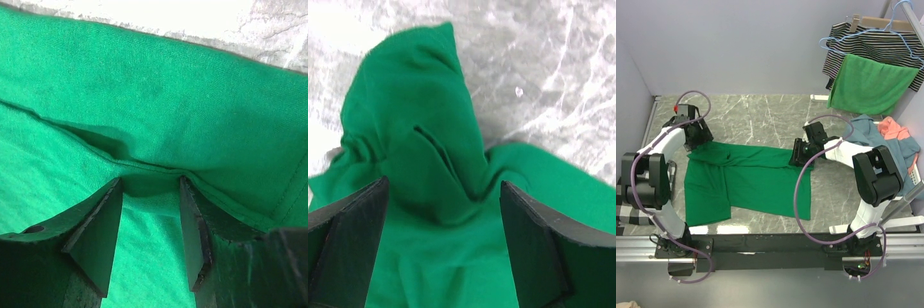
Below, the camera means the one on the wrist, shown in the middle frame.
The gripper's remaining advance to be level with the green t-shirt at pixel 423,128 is 3.1 cm.
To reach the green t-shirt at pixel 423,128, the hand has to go left.
